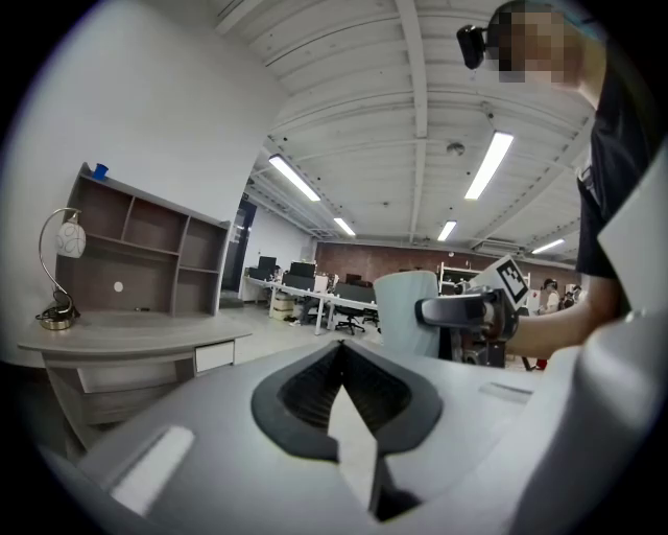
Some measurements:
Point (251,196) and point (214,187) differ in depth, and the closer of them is point (214,187).
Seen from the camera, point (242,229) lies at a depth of 12 feet.
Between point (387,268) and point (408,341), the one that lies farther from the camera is point (387,268).
